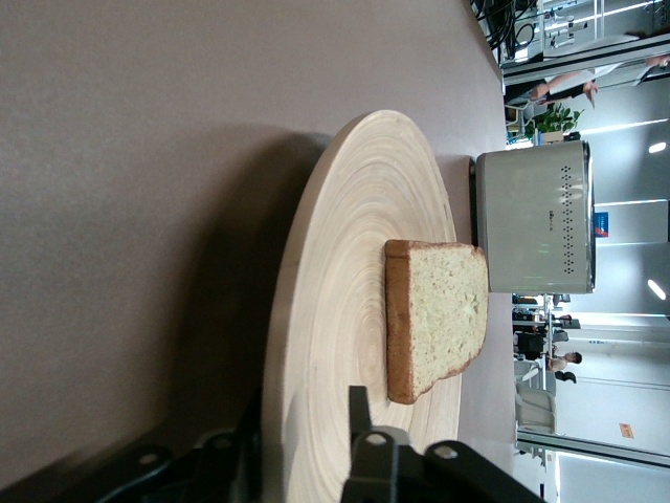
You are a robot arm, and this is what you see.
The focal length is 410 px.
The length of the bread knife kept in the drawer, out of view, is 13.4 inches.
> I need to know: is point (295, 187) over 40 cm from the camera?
No.
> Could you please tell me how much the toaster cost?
I'm sorry, but the photo doesn't show what the toaster cost.
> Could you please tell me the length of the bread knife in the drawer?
The bread knife in the drawer is 13.4 inches long.
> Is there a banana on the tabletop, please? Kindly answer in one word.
No
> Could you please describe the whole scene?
The photo appears turned on its side and shows a slice of bread on a round, pale plate with a wood-like ring pattern, with a light-coloured toaster behind it. Black gripper parts reach in from the edge of the view, and the plate rests on a plain tabletop. In the background is a bright indoor room with people, a green plant and ceiling lights.
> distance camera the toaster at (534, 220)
Roughly 63.9 cm.
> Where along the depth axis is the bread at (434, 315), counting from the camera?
Roughly 28.5 cm.
